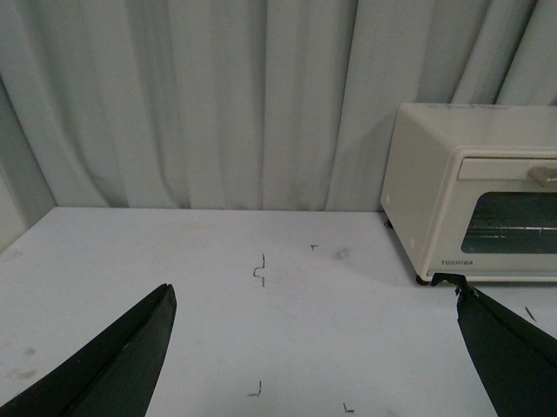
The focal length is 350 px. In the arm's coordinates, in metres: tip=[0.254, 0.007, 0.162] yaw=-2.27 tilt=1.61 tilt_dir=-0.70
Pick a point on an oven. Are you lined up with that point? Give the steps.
Oven: pixel (474, 209)
Where the gripper would land, going straight down: below the image
Error right in the image ≈ 0.235 m
Error up in the image ≈ 0.293 m
Image right, in the arm's axes = (cos(yaw), sin(yaw)) = (cos(-2.27), sin(-2.27)) = (-0.644, -0.765)
Image up, in the arm's axes = (-sin(yaw), cos(yaw)) = (0.765, -0.644)
Move = error right × image right + error up × image up = 0.235 × (-0.644, -0.765) + 0.293 × (0.765, -0.644) = (0.073, -0.368) m
Target = tip + move = (0.254, 0.007) + (0.073, -0.368) = (0.327, -0.361) m
Distance to move = √(0.073² + (-0.368)²) = 0.375 m
Lined up (within 0.02 m)? 0.375 ≥ 0.02, so no
